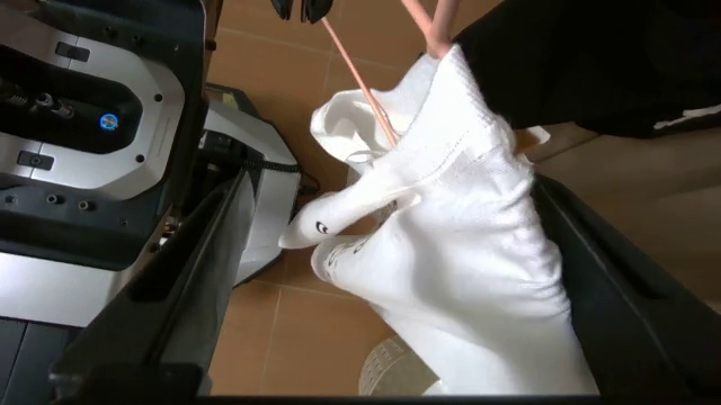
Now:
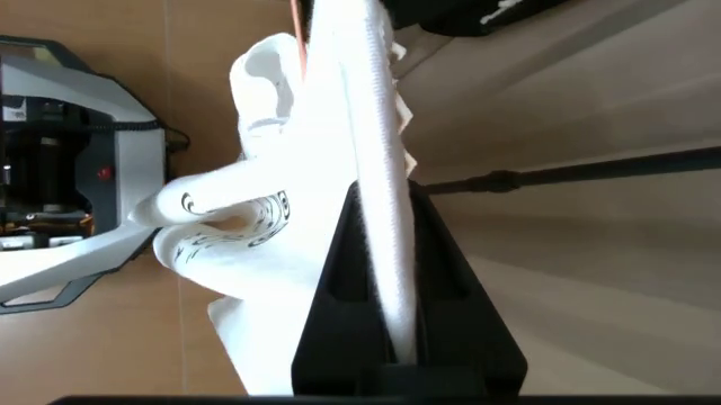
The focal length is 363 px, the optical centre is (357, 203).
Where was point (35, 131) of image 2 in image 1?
[206, 157]
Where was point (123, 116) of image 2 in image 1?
[272, 157]
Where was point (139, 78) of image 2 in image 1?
[292, 126]
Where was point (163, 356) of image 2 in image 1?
[244, 379]
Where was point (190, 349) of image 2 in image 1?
[268, 381]
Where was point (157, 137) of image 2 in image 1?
[294, 180]
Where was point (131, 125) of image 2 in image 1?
[276, 165]
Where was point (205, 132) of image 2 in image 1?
[333, 181]
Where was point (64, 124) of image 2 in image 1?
[228, 155]
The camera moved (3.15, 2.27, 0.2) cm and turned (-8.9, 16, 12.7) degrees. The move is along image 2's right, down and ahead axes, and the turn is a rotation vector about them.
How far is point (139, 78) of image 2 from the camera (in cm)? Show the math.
Same point in image 1: (292, 126)
Lens distortion: small
Without the rotation = (292, 126) rotated by (8.9, -16, -12.7) degrees = (148, 84)
Parallax in x = 148 − 139 = 9 px, too small to triangulate
Depth by eye ≈ 103.3 cm
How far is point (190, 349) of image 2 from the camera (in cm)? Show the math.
Same point in image 1: (268, 381)
Lens distortion: small
Without the rotation = (268, 381) rotated by (8.9, -16, -12.7) degrees = (199, 355)
Parallax in x = 199 − 190 = 9 px, too small to triangulate
Depth by eye ≈ 108.7 cm
